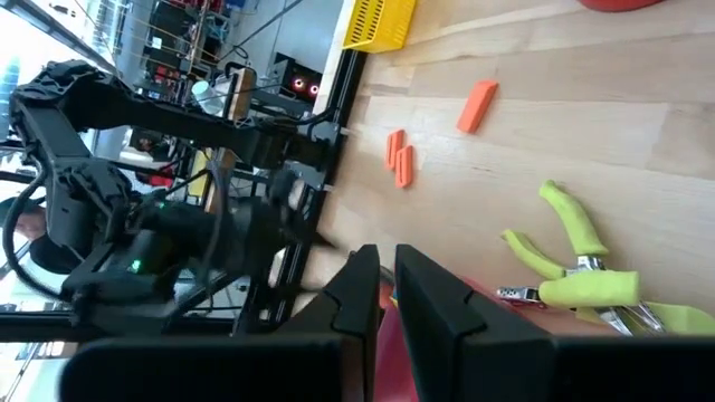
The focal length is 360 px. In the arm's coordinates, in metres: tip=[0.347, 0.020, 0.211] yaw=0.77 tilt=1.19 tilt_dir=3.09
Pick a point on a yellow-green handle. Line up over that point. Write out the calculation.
Yellow-green handle: at (587, 245)
Going straight down, the gripper lands at: (690, 301)
Error right in the image ≈ -0.044 m
Error up in the image ≈ 0.042 m
Image right, in the arm's axes = (cos(yaw), sin(yaw)) = (cos(0.77), sin(0.77)) = (0.718, 0.696)
Image up, in the arm's axes = (-sin(yaw), cos(yaw)) = (-0.696, 0.718)
Move = error right × image right + error up × image up = -0.044 × (0.718, 0.696) + 0.042 × (-0.696, 0.718) = (-0.061, 0.000) m
New position = tip + move = (0.347, 0.020) + (-0.061, 0.000) = (0.286, 0.020) m
Distance to move = √((-0.061)² + 0.000²) = 0.061 m
Lined up to begin with (within 0.02 m)? 0.061 ≥ 0.02, so no
